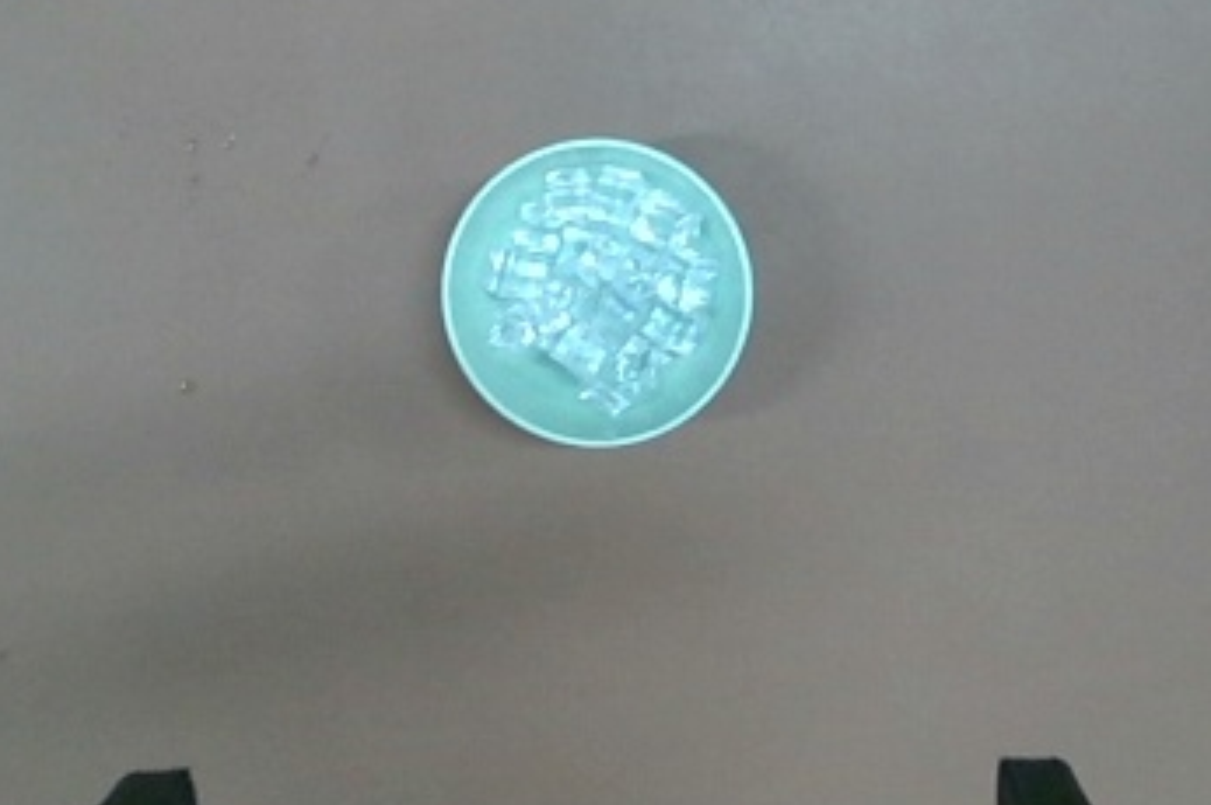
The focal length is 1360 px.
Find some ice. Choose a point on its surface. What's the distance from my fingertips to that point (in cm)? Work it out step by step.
Where the fingertips would meet: at (601, 789), depth ≈ 16.4 cm
Ice: at (603, 281), depth ≈ 61.2 cm
Forward = object depth − fingertip depth = 61.2 − 16.4 = 44.8 cm
Right of the fingertips ≈ -2.8 cm
Down from the fingertips ≈ -6.6 cm
Straight-line distance = √(forward² + right² + down²) = √(44.8² + (-2.8)² + (-6.6)²) = 45.4 cm
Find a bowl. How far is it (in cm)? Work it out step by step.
Position in the image: (467, 292)
Opposite edges: (442, 294), (754, 294)
Size in the image = 754 − 442 = 312 px
Physical size ≈ 13.8 cm
Distance from the camera = focal length × physical size / size in the image = 1360 × 13.8 / 312 = 60.2 cm
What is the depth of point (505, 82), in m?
0.629
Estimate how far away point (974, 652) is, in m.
0.659
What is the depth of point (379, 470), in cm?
65.0
